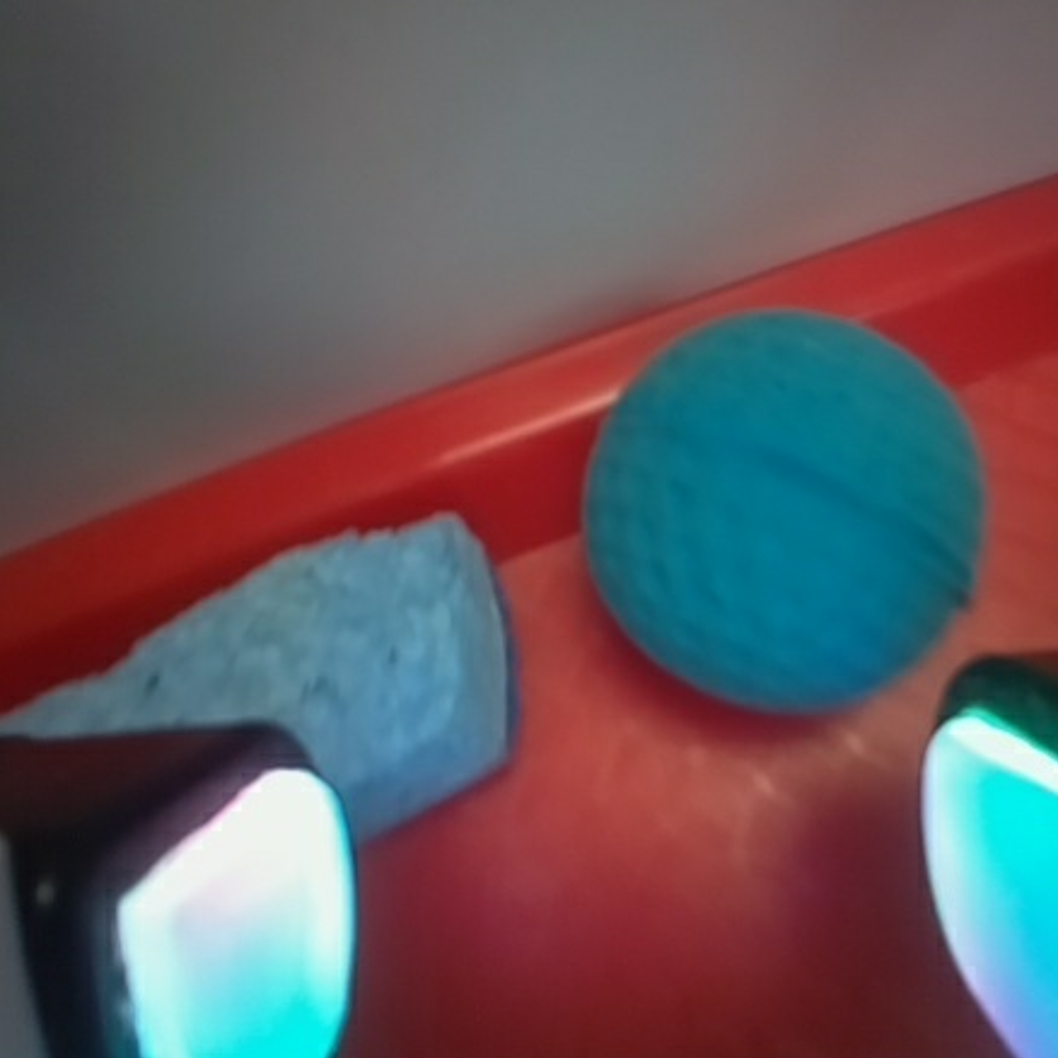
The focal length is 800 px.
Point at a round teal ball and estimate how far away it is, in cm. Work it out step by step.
Location: (786, 510)
Edge pixels: (629, 390), (942, 630)
Span in the image = √((942 − 629)² + (630 − 390)²) = 394 px
Real span ≈ 3.8 cm
Distance from the camera = focal length × real span / span in the image = 800 × 3.8 / 394 = 7.7 cm
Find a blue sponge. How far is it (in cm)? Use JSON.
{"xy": [324, 655], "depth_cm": 8.1}
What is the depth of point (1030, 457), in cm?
10.8
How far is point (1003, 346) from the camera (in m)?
0.11
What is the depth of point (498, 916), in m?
0.09
